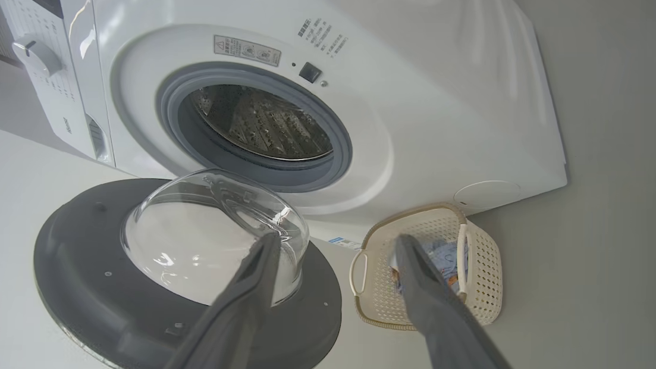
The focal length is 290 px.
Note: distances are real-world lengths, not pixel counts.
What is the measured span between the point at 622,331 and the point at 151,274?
615mm

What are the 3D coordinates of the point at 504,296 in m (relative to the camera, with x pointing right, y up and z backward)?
(0.321, -0.203, -0.505)

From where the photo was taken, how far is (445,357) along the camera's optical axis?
66 mm

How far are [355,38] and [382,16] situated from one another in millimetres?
44

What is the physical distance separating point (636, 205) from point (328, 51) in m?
0.482

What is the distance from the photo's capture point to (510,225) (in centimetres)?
55.3

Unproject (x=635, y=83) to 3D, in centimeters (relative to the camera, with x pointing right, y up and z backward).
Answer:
(49.8, 16.5, -46.6)

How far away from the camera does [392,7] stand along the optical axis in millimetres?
347

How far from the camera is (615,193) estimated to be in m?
0.429

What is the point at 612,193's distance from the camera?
1.416ft

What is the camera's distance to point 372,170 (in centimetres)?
54.6

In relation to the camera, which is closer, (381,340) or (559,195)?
(559,195)

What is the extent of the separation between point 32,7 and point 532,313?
2.675ft

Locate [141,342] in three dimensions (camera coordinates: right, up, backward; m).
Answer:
(-0.192, -0.161, -0.279)

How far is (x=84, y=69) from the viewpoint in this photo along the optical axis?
0.420 meters

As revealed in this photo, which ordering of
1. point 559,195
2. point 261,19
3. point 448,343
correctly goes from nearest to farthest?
point 448,343 < point 261,19 < point 559,195

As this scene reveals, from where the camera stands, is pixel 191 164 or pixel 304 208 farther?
pixel 304 208

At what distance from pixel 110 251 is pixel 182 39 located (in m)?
0.274

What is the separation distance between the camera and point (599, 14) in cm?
56.6

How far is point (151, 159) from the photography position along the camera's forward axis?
60.7 centimetres

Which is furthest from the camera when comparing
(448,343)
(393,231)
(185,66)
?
(393,231)

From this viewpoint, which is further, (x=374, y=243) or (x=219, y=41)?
(x=374, y=243)

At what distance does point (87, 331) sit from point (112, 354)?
0.037 metres
